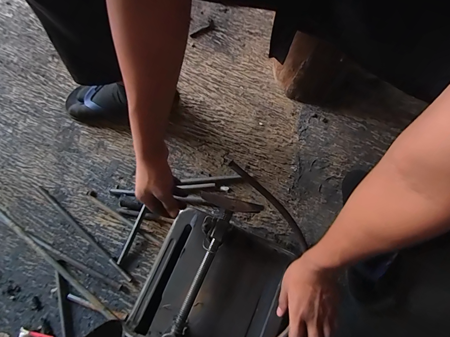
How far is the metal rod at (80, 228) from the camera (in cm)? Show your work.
Endpoints: (38, 186), (132, 281)
True size ≈ 28.6 cm
Apparent size = √((132 - 38)² + (281 - 186)²) = 134 px
Focal length ≈ 270 px
Distance = focal length × true size / apparent size = 270 × 28.6 / 134 = 57.6 cm
